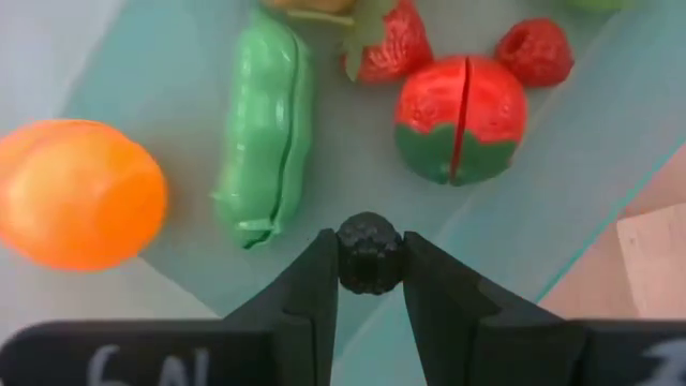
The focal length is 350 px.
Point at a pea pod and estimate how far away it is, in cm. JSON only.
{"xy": [258, 191], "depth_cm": 12.2}
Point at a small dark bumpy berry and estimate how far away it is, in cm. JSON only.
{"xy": [370, 241], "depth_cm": 9.8}
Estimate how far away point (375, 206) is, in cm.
14.5
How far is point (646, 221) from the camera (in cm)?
13.5
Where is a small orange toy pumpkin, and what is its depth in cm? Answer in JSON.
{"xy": [84, 186], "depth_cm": 11.0}
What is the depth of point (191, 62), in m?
0.148
